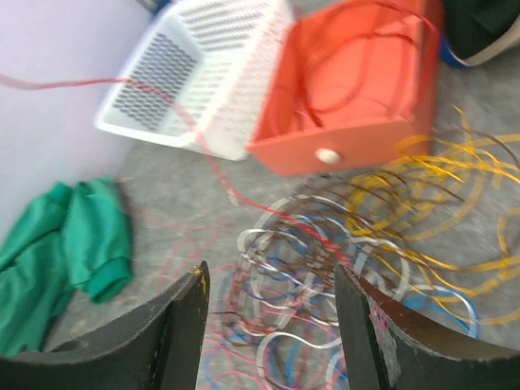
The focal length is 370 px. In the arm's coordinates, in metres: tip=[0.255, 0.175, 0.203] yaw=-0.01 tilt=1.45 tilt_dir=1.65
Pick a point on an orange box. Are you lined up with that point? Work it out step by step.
Orange box: pixel (352, 91)
Where the gripper would land if lowered straight down: (418, 356)
Offset right in the picture ≈ -0.012 m
Offset up in the picture ≈ 0.306 m
Picture right, in the arm's axes = (cos(yaw), sin(yaw)) = (cos(-0.01), sin(-0.01)) = (1.000, -0.010)
Picture up, in the arm's axes = (-sin(yaw), cos(yaw)) = (0.010, 1.000)
Move = offset right * picture right + offset up * picture up = -0.012 * (1.000, -0.010) + 0.306 * (0.010, 1.000) = (-0.009, 0.306) m
New position = tip + move = (0.255, 0.175) + (-0.009, 0.306) = (0.246, 0.481) m
Length of the move = sqrt((-0.009)^2 + 0.306^2) = 0.306 m
Lined up (within 0.02 m)? 0.306 >= 0.02, so no
